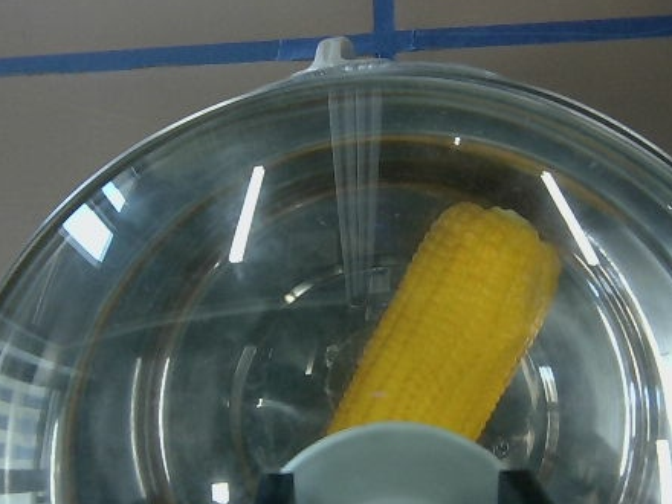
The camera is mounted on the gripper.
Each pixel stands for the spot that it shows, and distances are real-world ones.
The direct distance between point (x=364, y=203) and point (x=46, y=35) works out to 8 inches.
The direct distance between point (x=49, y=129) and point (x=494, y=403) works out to 9 inches.
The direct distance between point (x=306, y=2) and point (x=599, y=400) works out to 9 inches.
